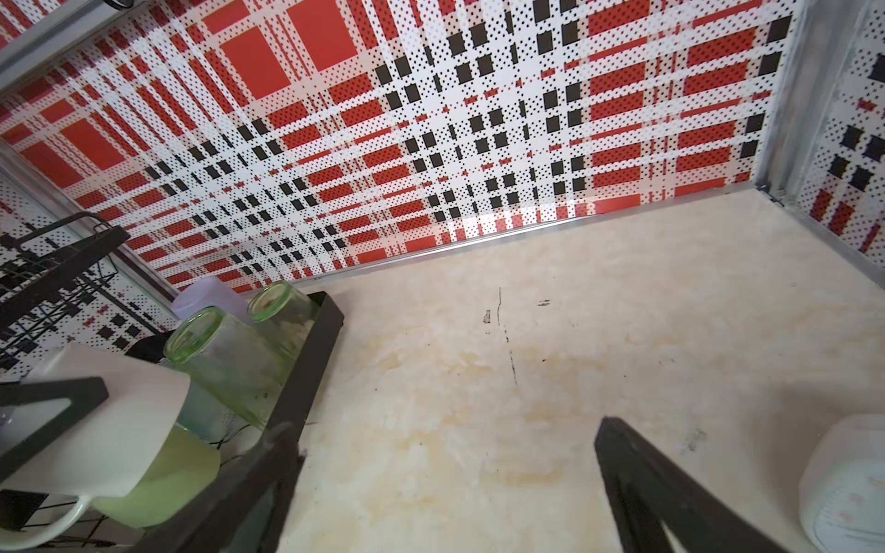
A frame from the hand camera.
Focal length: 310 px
In the wrist view, the vertical jog that puts the tool tip in line with the mug at [97, 459] is 4 inches down.
The off-center distance of the mug at [97, 459] from the gripper centerline is 9 inches to the left.
